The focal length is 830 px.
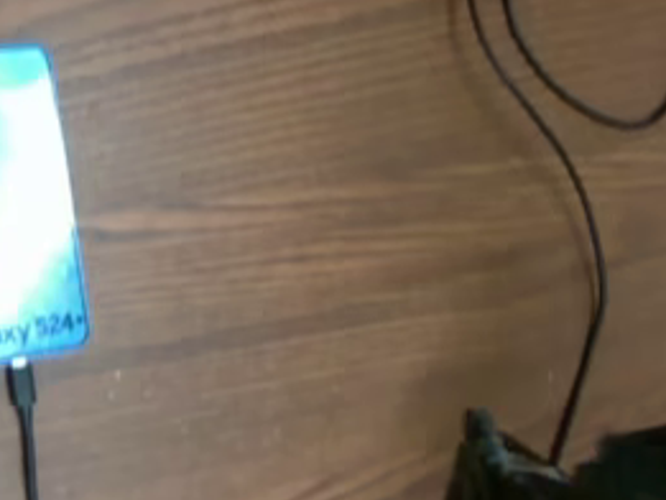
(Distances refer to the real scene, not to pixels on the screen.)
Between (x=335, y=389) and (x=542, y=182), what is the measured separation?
203mm

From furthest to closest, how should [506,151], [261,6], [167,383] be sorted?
1. [506,151]
2. [261,6]
3. [167,383]

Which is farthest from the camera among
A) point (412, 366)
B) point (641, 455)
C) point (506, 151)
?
point (506, 151)

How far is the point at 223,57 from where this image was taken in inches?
18.26

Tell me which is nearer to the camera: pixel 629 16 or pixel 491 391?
pixel 491 391

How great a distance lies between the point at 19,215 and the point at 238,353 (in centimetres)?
14.4

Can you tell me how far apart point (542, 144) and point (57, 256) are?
334 millimetres

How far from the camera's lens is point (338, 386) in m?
0.495

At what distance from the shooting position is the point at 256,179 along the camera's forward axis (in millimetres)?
472

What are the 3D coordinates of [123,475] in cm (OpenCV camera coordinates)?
(-10.9, 11.7, 42.9)

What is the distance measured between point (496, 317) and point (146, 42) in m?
0.278

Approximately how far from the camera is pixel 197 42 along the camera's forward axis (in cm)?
45.6

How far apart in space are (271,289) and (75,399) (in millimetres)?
125

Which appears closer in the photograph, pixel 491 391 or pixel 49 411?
pixel 49 411

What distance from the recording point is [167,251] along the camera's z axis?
0.444 metres

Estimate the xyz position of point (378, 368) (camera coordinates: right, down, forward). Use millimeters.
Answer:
(25, 69, 509)

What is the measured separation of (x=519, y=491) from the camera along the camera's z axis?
91 mm

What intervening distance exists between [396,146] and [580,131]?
150 millimetres

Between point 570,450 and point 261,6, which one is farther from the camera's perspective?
point 570,450

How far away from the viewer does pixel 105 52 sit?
0.429m

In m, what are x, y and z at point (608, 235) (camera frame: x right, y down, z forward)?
(0.183, -0.011, 0.605)

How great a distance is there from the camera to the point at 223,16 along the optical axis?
1.525ft

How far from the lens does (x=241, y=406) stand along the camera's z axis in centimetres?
46.4
